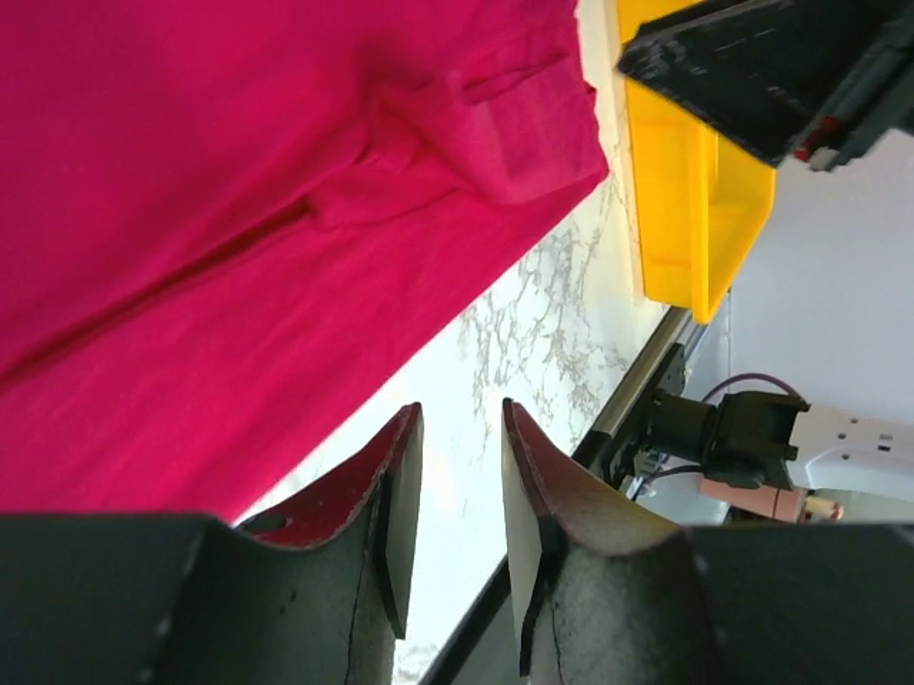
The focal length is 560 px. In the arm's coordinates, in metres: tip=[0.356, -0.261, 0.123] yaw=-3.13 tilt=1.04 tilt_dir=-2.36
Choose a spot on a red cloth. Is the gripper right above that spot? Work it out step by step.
Red cloth: pixel (259, 193)
Going straight down, the gripper lands at: (246, 353)
Offset right in the picture ≈ 0.007 m
Offset up in the picture ≈ 0.061 m
Picture right, in the arm's axes = (cos(yaw), sin(yaw)) = (cos(-3.13), sin(-3.13)) = (-1.000, -0.012)
Picture up, in the arm's axes = (-sin(yaw), cos(yaw)) = (0.012, -1.000)
Move = offset right × picture right + offset up × picture up = 0.007 × (-1.000, -0.012) + 0.061 × (0.012, -1.000) = (-0.006, -0.061) m
Goal = tip + move = (0.356, -0.261) + (-0.006, -0.061) = (0.350, -0.322) m
Distance to move = √((-0.006)² + (-0.061)²) = 0.061 m
Lined up (within 0.02 m)? 0.061 ≥ 0.02, so no
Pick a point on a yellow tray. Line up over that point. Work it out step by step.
Yellow tray: pixel (703, 193)
Going straight down, the gripper lands at: (246, 353)
Offset right in the picture ≈ 0.365 m
Offset up in the picture ≈ 0.067 m
Picture right, in the arm's axes = (cos(yaw), sin(yaw)) = (cos(-3.13), sin(-3.13)) = (-1.000, -0.012)
Picture up, in the arm's axes = (-sin(yaw), cos(yaw)) = (0.012, -1.000)
Move = offset right × picture right + offset up × picture up = 0.365 × (-1.000, -0.012) + 0.067 × (0.012, -1.000) = (-0.364, -0.071) m
Goal = tip + move = (0.356, -0.261) + (-0.364, -0.071) = (-0.008, -0.332) m
Distance to move = √((-0.364)² + (-0.071)²) = 0.371 m
Already lined up (within 0.02 m)? 0.371 ≥ 0.02, so no
